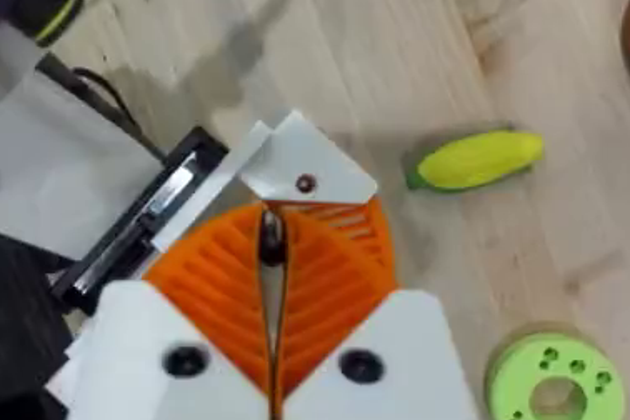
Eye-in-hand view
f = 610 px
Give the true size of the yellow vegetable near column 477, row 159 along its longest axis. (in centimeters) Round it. 9 cm end to end.
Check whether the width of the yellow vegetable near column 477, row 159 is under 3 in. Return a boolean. true
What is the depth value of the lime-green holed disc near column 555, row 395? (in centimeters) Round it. 44 cm or so.
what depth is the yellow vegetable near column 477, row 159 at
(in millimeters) About 405 mm.
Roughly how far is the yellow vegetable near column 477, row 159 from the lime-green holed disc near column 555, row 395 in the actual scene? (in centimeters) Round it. Somewhere around 19 cm.
